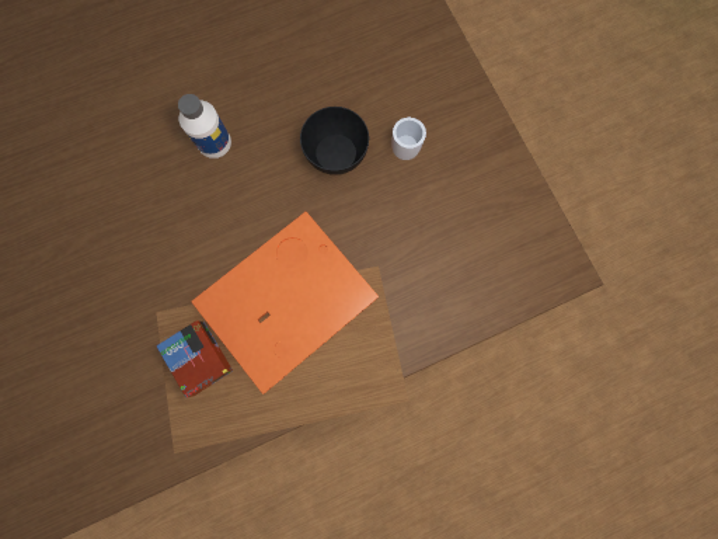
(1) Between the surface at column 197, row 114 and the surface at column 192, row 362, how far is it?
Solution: 337 mm
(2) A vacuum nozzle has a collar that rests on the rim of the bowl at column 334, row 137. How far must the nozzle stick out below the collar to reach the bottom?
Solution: 49 mm
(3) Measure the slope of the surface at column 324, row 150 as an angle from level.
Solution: 1°
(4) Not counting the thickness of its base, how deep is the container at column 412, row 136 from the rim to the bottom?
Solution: 42 mm
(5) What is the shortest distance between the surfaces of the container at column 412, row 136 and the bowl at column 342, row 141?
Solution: 36 mm
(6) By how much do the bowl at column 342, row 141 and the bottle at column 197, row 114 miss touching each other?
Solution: 117 mm
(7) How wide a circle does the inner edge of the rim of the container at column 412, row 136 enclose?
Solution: 40 mm
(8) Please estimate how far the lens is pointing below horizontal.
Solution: 79°
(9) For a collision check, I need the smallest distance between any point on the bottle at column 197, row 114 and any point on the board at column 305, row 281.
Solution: 158 mm
